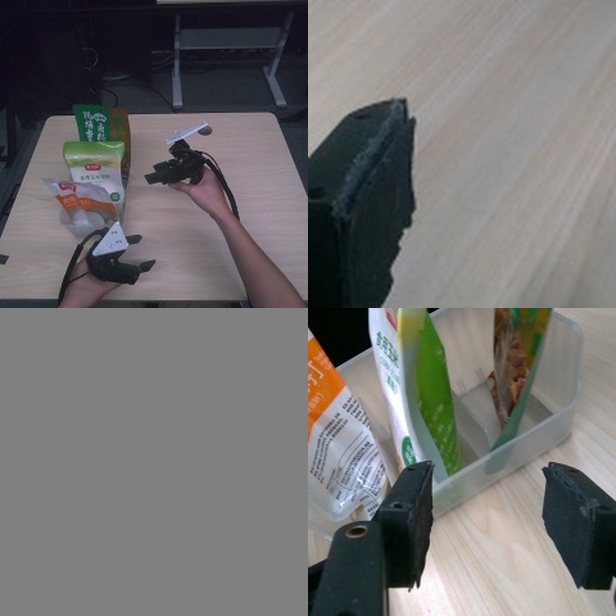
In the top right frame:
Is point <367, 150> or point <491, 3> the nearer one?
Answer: point <367, 150>
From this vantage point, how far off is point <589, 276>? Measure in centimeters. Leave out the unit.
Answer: 15.2
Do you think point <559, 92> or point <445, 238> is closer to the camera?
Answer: point <445, 238>
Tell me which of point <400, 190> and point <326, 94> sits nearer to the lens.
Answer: point <400, 190>
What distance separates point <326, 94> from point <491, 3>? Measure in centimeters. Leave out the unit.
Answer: 7.1
